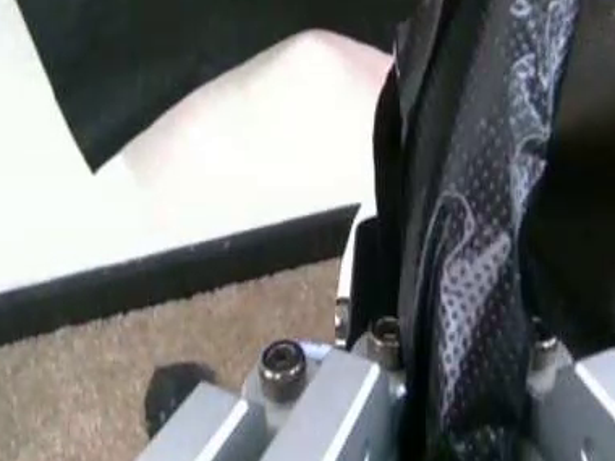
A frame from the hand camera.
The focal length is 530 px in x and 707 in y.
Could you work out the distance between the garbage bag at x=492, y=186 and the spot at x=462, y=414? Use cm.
2.9 cm
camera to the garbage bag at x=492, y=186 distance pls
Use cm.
8.2 cm
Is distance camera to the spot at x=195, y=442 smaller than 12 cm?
yes
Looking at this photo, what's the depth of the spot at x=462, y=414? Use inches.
3.3 in
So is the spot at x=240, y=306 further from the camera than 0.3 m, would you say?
yes
